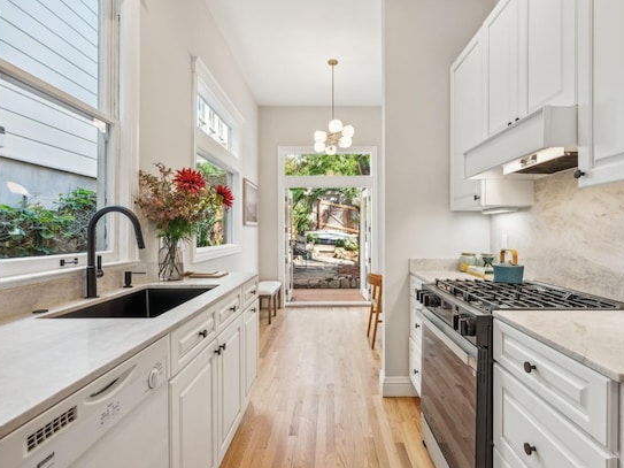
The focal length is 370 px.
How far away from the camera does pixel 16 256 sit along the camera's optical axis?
1.44 m

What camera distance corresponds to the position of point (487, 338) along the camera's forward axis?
1326 mm

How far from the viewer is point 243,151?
485 cm

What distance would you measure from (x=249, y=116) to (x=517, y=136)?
14.0 feet

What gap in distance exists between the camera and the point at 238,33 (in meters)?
3.85

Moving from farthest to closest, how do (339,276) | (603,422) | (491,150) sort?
(339,276) → (491,150) → (603,422)

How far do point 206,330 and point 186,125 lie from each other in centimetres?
195

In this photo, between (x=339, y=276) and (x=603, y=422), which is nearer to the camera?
(x=603, y=422)

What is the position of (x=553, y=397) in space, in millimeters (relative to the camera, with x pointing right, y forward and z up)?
(667, 970, -451)

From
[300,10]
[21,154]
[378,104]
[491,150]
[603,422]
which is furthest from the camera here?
[378,104]

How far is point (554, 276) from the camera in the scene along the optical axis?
6.49 ft

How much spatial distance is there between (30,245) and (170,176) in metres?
1.19

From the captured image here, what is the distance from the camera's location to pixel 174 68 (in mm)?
2674

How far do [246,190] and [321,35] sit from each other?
2096 mm

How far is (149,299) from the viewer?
6.68 ft

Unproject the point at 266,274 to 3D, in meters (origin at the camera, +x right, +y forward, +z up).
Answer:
(-0.71, 5.83, -0.63)

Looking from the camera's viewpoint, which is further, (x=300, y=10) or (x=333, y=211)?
(x=333, y=211)

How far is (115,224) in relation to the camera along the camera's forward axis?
2.05 m

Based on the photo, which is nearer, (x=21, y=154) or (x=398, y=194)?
(x=21, y=154)

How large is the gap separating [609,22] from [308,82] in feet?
13.6

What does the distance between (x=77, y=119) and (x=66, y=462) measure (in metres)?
1.59

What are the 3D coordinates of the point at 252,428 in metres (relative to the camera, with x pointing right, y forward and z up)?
(-0.37, 2.30, -1.21)

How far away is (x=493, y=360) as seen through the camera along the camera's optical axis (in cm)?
131
